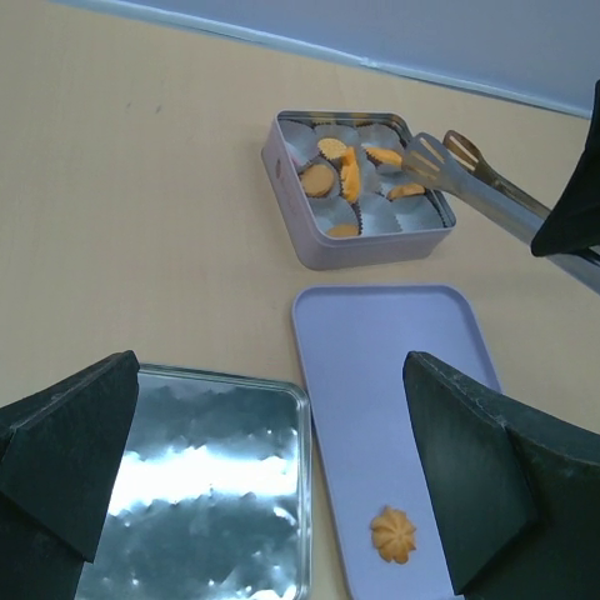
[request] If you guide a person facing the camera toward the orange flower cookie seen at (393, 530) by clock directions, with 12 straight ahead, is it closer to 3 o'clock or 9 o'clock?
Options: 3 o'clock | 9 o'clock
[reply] 9 o'clock
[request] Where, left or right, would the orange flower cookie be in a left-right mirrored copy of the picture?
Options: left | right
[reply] left
